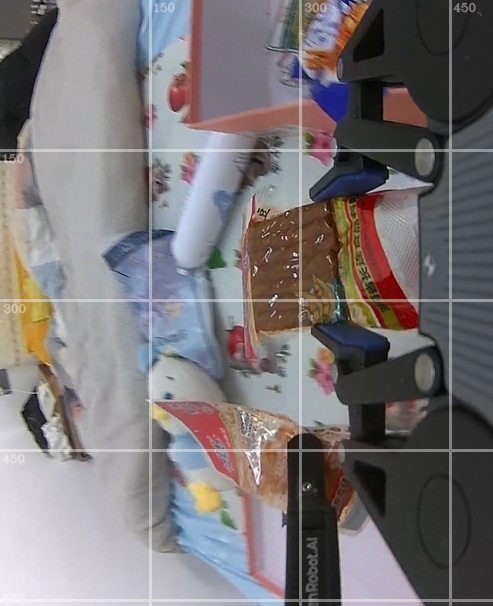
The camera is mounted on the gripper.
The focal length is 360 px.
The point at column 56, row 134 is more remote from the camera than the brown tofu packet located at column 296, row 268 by 572 mm.
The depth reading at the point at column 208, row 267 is 548 mm.
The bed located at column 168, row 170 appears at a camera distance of 587 mm.
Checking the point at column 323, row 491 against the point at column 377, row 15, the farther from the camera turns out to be the point at column 323, row 491.
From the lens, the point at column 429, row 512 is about 52 mm away.
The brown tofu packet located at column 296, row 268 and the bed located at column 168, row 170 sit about 518 mm from each other.
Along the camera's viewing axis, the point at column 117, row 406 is 740 mm out.
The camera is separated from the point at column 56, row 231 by 873 mm.
